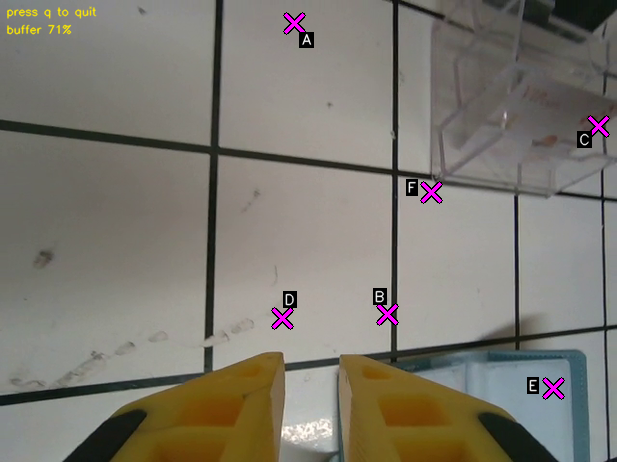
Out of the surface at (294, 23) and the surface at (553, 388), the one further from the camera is the surface at (553, 388).
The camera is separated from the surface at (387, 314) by 20.7 centimetres.
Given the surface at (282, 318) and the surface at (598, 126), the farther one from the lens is the surface at (598, 126).
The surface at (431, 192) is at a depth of 22.3 centimetres.
